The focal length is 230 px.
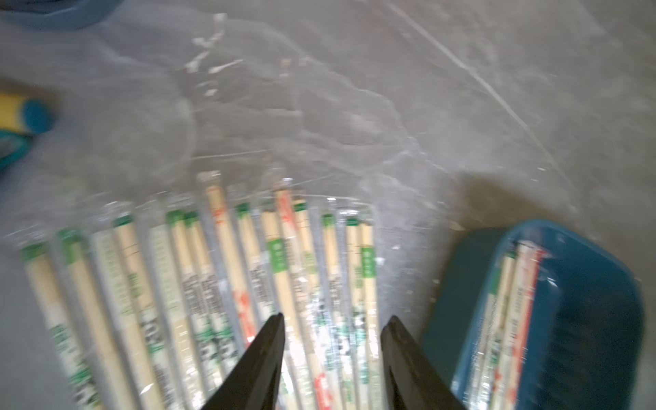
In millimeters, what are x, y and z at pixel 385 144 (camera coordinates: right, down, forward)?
(57, -53, 232)

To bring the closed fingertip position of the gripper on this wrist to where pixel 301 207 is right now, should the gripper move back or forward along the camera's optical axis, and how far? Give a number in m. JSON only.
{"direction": "forward", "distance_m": 0.115}

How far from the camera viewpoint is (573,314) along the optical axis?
0.819ft

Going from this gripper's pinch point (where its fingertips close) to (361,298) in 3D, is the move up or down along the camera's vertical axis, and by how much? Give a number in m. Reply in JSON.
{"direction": "down", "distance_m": 0.035}

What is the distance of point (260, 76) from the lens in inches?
8.40

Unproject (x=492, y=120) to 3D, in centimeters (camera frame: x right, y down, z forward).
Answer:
(18.4, -8.3, 25.8)

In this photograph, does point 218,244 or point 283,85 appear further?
point 283,85

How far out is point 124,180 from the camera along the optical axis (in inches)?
7.38

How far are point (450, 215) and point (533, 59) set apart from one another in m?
0.212

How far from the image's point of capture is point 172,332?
7.25 inches

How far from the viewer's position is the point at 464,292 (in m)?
0.203

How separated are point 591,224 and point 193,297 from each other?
438mm

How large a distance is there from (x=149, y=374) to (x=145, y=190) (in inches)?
5.36

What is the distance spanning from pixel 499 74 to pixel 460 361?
28.2cm

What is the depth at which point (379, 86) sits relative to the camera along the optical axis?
0.771 feet

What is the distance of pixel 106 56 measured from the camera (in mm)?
191

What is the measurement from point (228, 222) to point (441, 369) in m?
0.209

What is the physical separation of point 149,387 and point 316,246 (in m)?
0.164

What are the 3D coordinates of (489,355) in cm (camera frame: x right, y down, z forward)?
(15.3, 13.9, 21.8)

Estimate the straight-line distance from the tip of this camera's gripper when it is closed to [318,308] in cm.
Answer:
11.8

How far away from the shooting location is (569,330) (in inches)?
9.80

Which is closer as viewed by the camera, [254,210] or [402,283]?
[254,210]

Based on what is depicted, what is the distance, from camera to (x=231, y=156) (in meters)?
0.204

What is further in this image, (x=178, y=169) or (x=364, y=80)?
(x=364, y=80)

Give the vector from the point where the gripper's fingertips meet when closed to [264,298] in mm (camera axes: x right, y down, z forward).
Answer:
(-56, 30, 103)
